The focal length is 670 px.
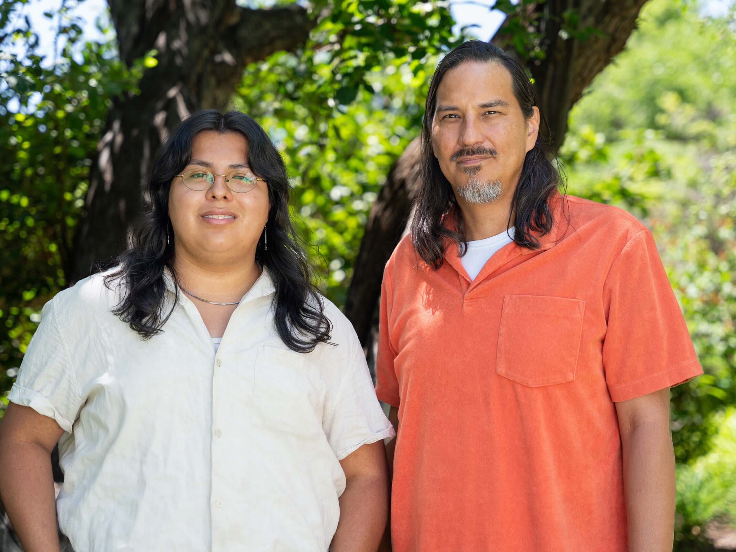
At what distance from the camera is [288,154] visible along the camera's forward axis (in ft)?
16.9

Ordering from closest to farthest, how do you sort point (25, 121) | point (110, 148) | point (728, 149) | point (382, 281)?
point (382, 281) → point (25, 121) → point (110, 148) → point (728, 149)

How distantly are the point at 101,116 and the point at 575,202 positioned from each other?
3.45 meters

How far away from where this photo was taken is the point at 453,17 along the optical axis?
3.54m

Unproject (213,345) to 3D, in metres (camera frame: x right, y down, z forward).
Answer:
(-0.43, 0.20, 1.90)

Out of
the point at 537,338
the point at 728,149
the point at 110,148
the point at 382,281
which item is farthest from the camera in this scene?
the point at 728,149

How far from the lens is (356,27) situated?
4024 mm

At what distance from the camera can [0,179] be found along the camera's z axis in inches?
164

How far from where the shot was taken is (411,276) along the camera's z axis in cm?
222

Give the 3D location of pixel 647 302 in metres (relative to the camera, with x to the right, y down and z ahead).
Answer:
(0.74, 0.07, 1.78)

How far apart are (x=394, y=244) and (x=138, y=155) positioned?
5.32 feet

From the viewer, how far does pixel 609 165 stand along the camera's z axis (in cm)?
1705

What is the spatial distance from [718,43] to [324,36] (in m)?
2.67

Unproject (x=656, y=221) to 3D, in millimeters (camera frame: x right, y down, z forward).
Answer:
(4258, -798, 9870)

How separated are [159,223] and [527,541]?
1442mm

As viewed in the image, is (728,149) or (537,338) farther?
(728,149)

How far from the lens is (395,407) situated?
2286mm

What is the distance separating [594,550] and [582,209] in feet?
3.17

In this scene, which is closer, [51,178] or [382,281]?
[382,281]

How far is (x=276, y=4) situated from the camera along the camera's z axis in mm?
6005

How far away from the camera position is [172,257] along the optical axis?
83.0 inches

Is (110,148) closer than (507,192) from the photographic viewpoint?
No

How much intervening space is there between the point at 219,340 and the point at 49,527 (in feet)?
2.14
